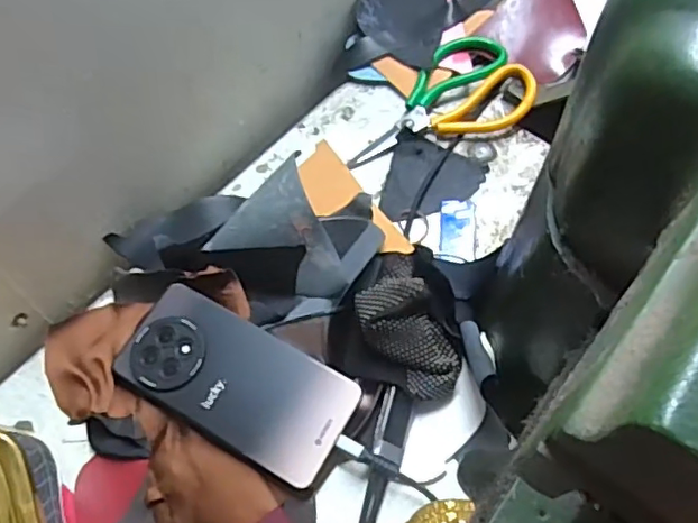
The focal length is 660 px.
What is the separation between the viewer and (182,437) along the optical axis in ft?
1.450

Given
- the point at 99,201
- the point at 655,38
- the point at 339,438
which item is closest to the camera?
the point at 655,38

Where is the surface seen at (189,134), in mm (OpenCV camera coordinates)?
(-127, -101, 525)

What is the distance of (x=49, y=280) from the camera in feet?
1.634

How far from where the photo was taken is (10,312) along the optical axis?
48.3cm

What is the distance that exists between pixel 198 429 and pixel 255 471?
48mm

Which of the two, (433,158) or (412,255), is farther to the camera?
(433,158)

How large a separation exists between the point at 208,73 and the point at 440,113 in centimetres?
20.7

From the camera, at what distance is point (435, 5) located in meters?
0.641

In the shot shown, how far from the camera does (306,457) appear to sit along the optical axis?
1.386 feet

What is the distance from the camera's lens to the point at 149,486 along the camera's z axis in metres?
0.428

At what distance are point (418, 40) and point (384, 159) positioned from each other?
0.132 m

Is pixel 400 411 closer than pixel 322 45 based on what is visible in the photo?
Yes

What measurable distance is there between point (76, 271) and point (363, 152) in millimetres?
253

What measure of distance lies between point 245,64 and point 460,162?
19.8 centimetres

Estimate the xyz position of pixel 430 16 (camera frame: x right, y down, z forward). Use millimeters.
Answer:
(78, -236, 635)

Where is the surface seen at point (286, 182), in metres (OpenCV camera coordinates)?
(-0.044, -0.056, 0.471)

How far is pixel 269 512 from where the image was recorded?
0.421 m

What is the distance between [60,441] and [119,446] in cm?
4.4

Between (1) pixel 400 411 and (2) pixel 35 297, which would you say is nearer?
(1) pixel 400 411

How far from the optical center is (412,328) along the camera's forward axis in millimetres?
446

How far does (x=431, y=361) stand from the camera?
0.447m

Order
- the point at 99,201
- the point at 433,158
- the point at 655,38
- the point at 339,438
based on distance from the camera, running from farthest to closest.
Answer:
the point at 433,158
the point at 99,201
the point at 339,438
the point at 655,38
